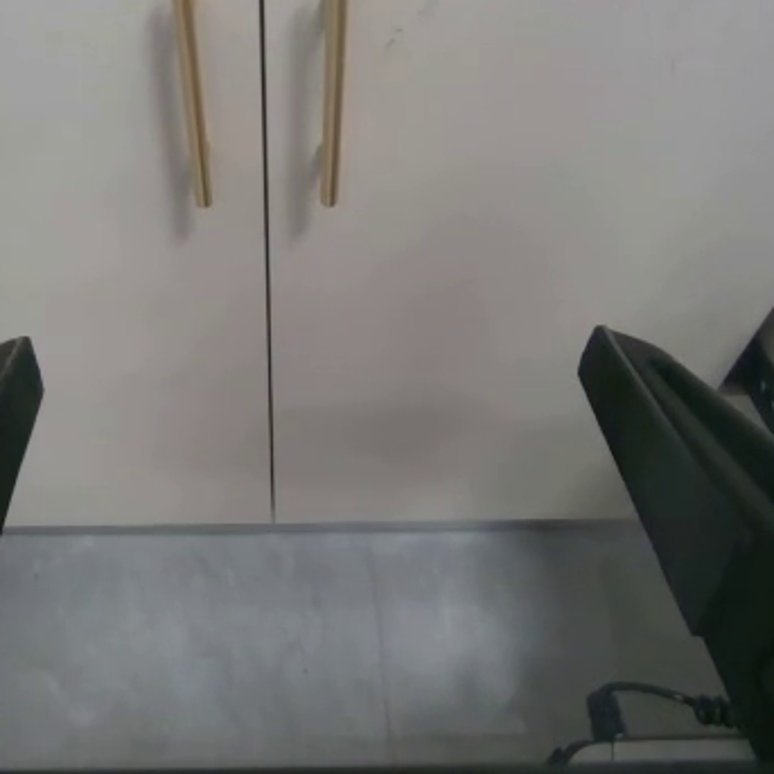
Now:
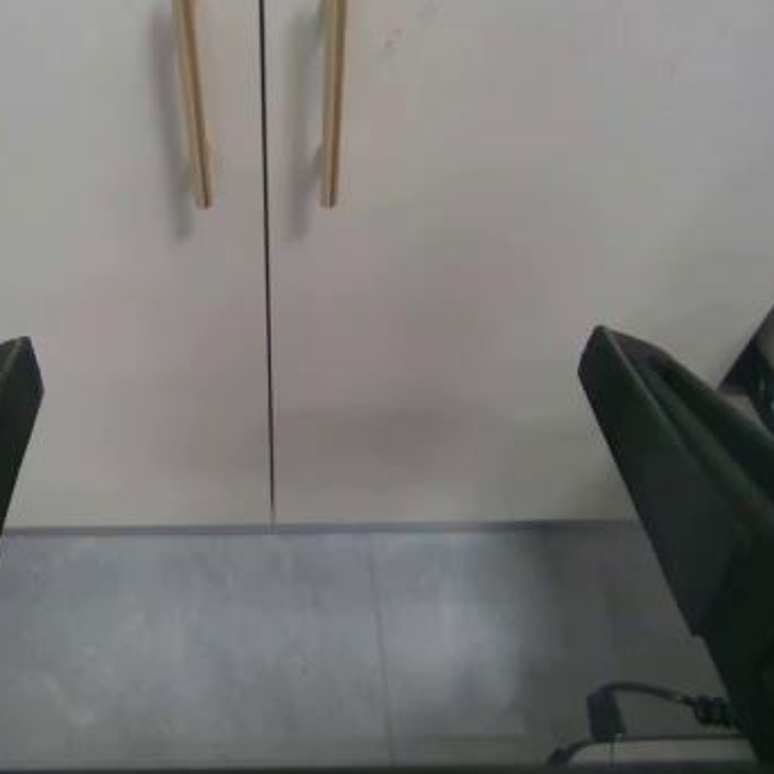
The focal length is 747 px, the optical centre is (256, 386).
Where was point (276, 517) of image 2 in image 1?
[277, 517]
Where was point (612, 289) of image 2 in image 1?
[613, 289]
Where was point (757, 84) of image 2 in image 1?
[758, 83]
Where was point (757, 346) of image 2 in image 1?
[758, 345]
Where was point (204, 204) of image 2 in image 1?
[204, 203]
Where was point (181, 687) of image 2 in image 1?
[181, 686]
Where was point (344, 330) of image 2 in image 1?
[344, 329]
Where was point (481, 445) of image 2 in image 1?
[482, 444]
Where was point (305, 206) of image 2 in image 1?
[306, 205]
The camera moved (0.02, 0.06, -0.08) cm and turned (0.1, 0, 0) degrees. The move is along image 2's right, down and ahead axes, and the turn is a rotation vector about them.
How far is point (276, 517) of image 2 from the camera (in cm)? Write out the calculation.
In image 1: (277, 517)
Lens distortion: small
Corrected for the turn = (277, 517) rotated by (-0.1, 0, 0) degrees = (277, 518)
Disparity in x = 277 − 276 = 1 px, too small to triangulate
Estimated depth ≈ 78.0 cm
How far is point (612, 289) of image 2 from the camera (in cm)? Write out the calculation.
In image 1: (613, 289)
Lens distortion: small
Corrected for the turn = (613, 289) rotated by (-0.1, 0, 0) degrees = (613, 290)
Disparity in x = 613 − 612 = 1 px, too small to triangulate
Estimated depth ≈ 55.3 cm
